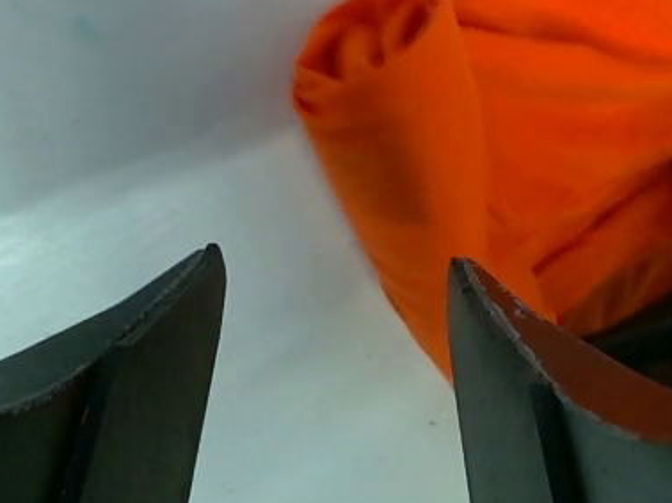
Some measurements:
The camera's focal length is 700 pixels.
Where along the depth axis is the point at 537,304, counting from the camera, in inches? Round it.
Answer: Approx. 10 in
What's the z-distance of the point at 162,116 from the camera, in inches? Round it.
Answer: Approx. 7 in
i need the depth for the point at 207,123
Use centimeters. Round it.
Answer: Approx. 18 cm
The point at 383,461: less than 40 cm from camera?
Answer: Yep
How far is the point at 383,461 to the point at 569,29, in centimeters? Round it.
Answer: Approx. 17 cm
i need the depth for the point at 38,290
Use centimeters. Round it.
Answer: Approx. 18 cm
